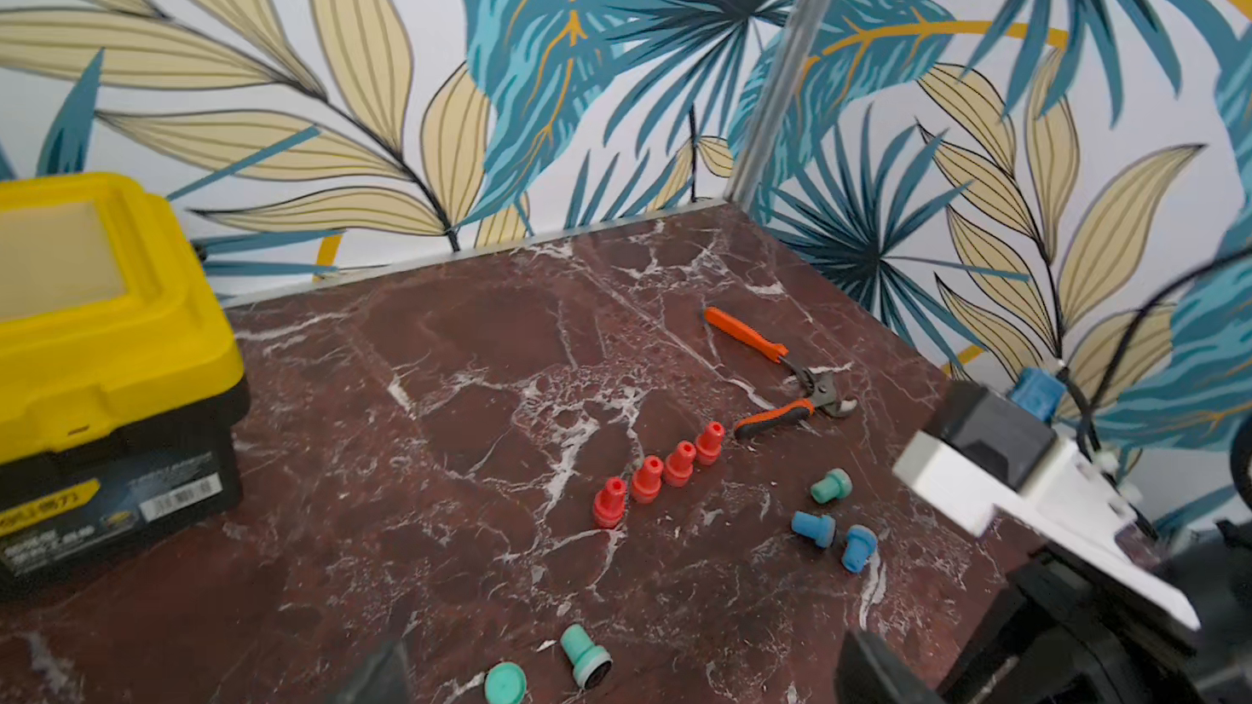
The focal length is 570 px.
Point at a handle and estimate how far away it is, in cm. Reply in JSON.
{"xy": [719, 320], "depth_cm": 71.0}
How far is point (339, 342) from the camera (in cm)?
55.3
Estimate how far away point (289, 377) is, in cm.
50.8
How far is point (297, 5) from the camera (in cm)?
47.7
